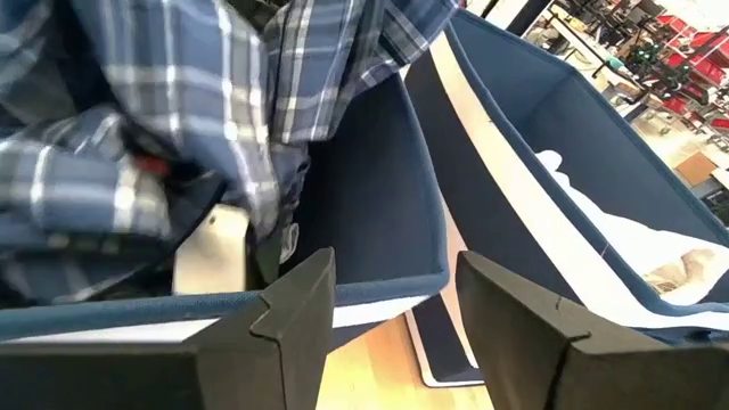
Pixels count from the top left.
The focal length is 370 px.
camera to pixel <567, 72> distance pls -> 0.542 metres.
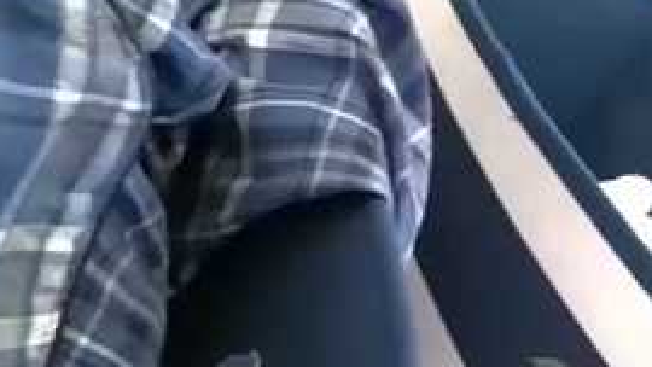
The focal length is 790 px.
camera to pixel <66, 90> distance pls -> 0.139 metres.
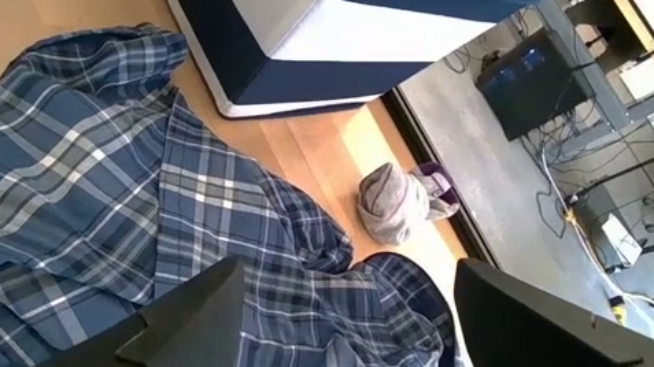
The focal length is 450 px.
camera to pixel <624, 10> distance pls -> 2.286 metres.
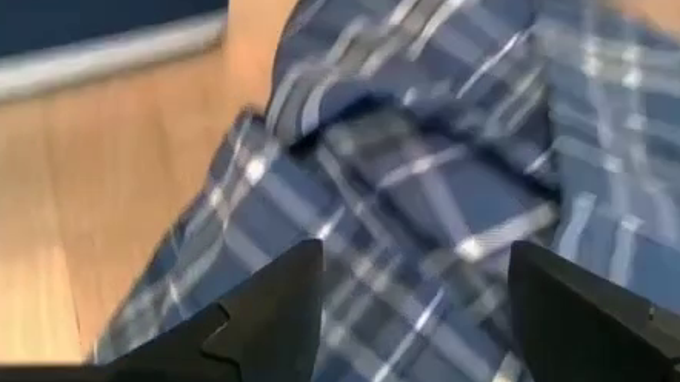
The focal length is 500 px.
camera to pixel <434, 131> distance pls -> 0.162 metres.
